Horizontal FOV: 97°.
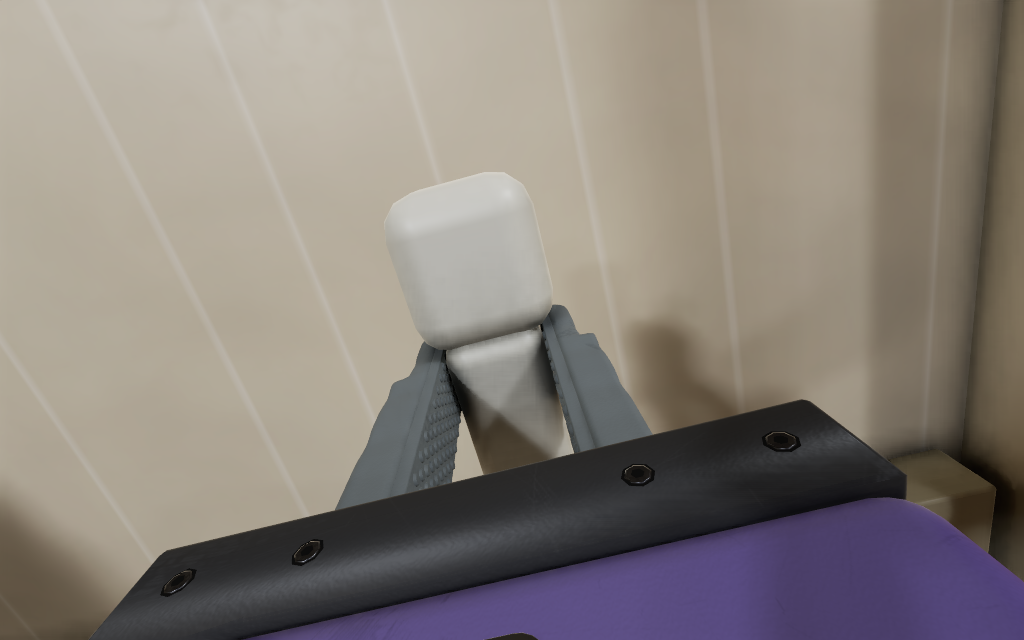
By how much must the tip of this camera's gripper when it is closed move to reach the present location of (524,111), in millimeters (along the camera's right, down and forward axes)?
(16, -197, 221)

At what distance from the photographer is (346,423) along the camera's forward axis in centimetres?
50.6

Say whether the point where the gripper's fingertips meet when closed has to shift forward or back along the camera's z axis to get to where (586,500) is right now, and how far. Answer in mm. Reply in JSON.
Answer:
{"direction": "back", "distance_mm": 122}

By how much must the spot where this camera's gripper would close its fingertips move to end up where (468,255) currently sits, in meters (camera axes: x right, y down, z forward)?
(-0.009, -0.031, -0.047)

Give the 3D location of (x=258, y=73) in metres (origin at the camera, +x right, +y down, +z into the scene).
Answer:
(-0.217, -0.211, 0.390)

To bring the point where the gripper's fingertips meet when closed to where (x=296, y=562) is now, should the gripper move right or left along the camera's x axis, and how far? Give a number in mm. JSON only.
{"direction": "left", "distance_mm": 27}

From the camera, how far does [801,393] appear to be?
51.1 centimetres

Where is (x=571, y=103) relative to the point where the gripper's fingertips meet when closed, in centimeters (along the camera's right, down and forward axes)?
(5.8, -20.4, 22.0)

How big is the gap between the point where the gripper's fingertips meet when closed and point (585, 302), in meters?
0.295

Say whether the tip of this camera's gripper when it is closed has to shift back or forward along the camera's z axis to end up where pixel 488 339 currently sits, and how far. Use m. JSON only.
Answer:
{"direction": "back", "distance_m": 0.032}

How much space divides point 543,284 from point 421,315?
41 millimetres

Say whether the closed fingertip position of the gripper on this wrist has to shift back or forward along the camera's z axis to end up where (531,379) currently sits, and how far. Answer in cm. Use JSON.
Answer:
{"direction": "back", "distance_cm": 3.0}

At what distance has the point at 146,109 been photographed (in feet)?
1.301

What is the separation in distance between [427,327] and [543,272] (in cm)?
4.2

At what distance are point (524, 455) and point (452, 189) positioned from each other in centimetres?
9.5

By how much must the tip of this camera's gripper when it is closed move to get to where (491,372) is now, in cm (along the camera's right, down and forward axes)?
(-0.2, 0.7, -3.2)

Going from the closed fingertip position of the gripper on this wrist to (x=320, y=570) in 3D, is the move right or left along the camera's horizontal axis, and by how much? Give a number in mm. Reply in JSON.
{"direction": "left", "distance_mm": 22}

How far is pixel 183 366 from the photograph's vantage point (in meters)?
0.477

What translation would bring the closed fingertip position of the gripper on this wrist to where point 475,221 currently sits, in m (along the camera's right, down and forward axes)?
(-0.006, -0.040, -0.050)

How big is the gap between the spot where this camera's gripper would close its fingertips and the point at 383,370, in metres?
0.331
